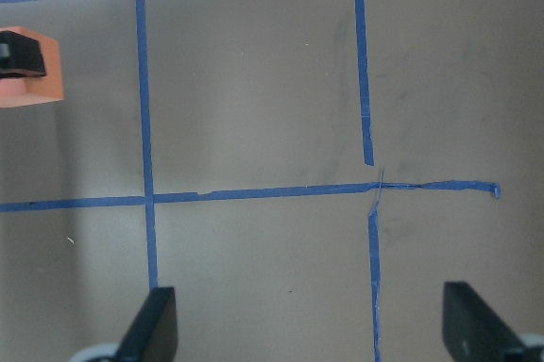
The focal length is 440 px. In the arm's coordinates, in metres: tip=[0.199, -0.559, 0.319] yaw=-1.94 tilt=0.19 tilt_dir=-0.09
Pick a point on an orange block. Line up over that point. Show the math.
Orange block: at (12, 92)
Where the gripper would land: (303, 211)
Gap right in the image ≈ -0.219 m
Gap up in the image ≈ 0.108 m
Image right, in the arm's axes = (cos(yaw), sin(yaw)) = (cos(-1.94), sin(-1.94)) = (-0.361, -0.933)
Image up, in the arm's axes = (-sin(yaw), cos(yaw)) = (0.933, -0.361)
Move = gap right · image right + gap up · image up = -0.219 · (-0.361, -0.933) + 0.108 · (0.933, -0.361) = (0.180, 0.165) m
Target = tip + move = (0.199, -0.559) + (0.180, 0.165) = (0.379, -0.394) m
Length of the move = √(0.180² + 0.165²) = 0.244 m
Lined up before moving (within 0.02 m)? 0.244 ≥ 0.02, so no
